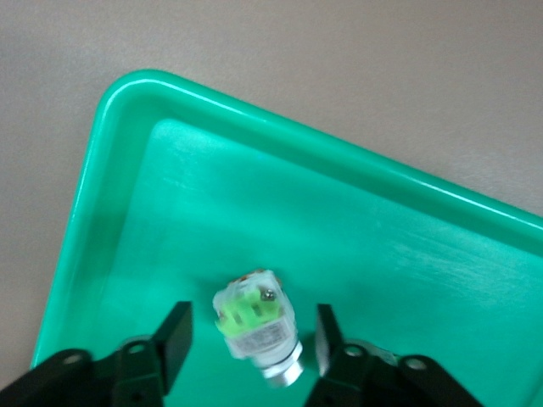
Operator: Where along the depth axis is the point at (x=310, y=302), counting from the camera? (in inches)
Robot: 8.1
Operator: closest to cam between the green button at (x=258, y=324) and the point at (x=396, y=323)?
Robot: green button at (x=258, y=324)
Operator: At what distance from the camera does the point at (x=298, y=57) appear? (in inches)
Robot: 7.1
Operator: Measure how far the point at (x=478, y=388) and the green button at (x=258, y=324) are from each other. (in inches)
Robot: 6.4
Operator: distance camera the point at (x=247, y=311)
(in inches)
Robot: 7.0
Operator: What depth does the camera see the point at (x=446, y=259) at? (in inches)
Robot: 7.9
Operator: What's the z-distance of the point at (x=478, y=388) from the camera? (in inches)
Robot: 8.7
